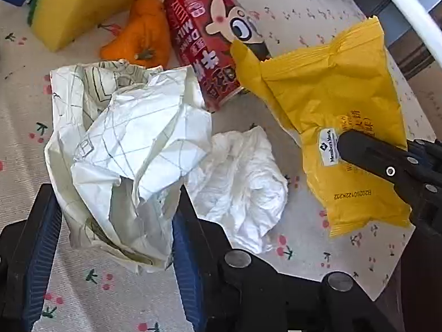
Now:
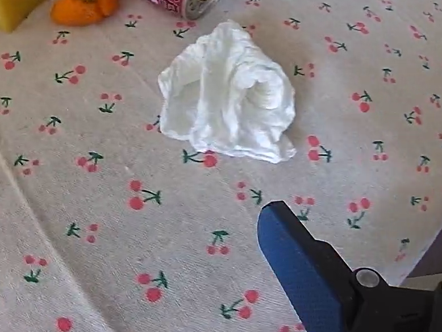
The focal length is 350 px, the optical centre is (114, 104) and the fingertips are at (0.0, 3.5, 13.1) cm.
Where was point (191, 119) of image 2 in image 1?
[208, 204]
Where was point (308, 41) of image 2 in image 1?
[299, 154]
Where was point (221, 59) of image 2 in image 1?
[246, 161]
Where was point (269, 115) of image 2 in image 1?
[260, 213]
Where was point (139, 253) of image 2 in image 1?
[143, 305]
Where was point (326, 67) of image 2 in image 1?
[307, 182]
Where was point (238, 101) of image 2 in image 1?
[247, 199]
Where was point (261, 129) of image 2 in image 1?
[252, 224]
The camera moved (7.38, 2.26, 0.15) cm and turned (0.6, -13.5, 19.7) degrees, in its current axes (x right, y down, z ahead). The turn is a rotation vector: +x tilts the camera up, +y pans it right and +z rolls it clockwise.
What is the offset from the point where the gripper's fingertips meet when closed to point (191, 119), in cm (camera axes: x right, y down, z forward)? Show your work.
Same point in image 1: (208, 204)
Lens distortion: small
With the camera's turn undone = (208, 204) rotated by (-0.6, 13.5, -19.7) degrees = (337, 162)
Shift in x = 337 - 191 = 146 px
Pixels from centre = 337 - 114 = 223 px
Depth = (focal length * move right - pixels from centre * move ahead) / shift = (350 * 7.38 - 223 * 0.15) / 146 = (2583 - 33.45) / 146 = 2549.55 / 146 = 17.5 cm
Right of the camera = (x - centre x) * depth / focal length = (191 - 114) * 17.5 / 350 = 3.9 cm
Down from the camera = (y - centre y) * depth / focal length = (119 - 104) * 17.5 / 350 = 0.8 cm
Offset = (right, down, depth) - fingertips = (3.9, 0.8, 17.5) - (0.0, 3.5, 13.1) = (3.9, -2.7, 4.4) cm
Between the fingers? no
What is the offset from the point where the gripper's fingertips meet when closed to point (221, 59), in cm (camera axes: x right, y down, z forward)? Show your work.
Same point in image 1: (246, 161)
Lens distortion: small
With the camera's turn undone = (246, 161) rotated by (-0.6, 13.5, -19.7) degrees = (365, 103)
Shift in x = 365 - 221 = 144 px
Pixels from centre = 365 - 114 = 251 px
Depth = (focal length * move right - pixels from centre * move ahead) / shift = (350 * 7.38 - 251 * 0.15) / 144 = (2583 - 37.65) / 144 = 2545.35 / 144 = 17.7 cm
Right of the camera ≈ 5.6 cm
Down from the camera ≈ -2.4 cm
Offset = (right, down, depth) - fingertips = (5.6, -2.4, 17.7) - (0.0, 3.5, 13.1) = (5.6, -5.9, 4.6) cm
Between the fingers? no
